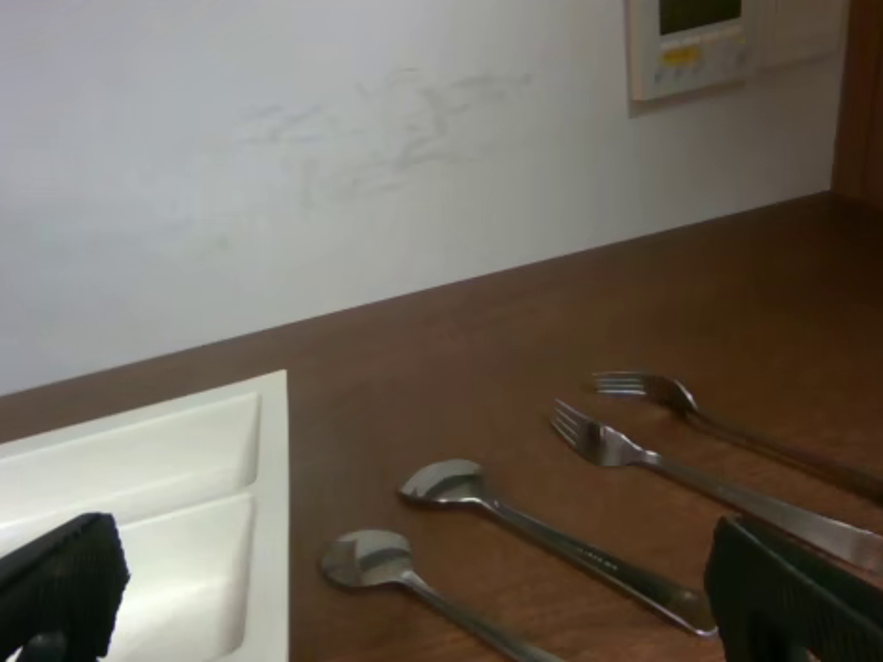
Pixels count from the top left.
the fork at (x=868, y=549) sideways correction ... Right 20.9 centimeters
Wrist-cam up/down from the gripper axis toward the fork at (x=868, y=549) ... Down
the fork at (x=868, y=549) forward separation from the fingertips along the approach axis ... 13.7 centimeters
